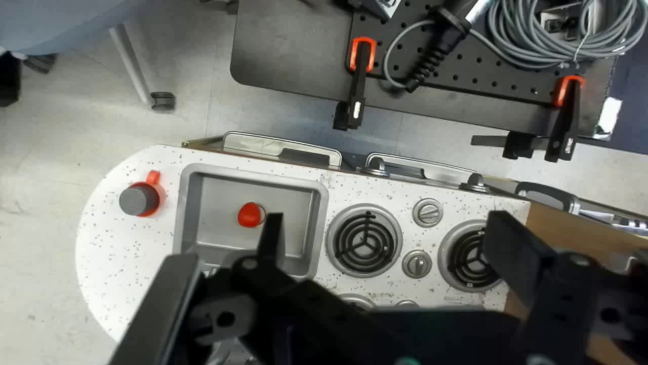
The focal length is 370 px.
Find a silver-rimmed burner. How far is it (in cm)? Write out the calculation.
Position in the image: (365, 233)
Edge pixels: (326, 240), (402, 240)
Apparent span = 402 − 326 = 76 px
Physical span ≈ 13.4 cm
Distance from the camera = focal length × physical span / apparent span = 370 × 13.4 / 76 = 65.2 cm
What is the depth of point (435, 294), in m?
0.69
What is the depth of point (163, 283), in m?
0.10
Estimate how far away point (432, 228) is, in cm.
66.5
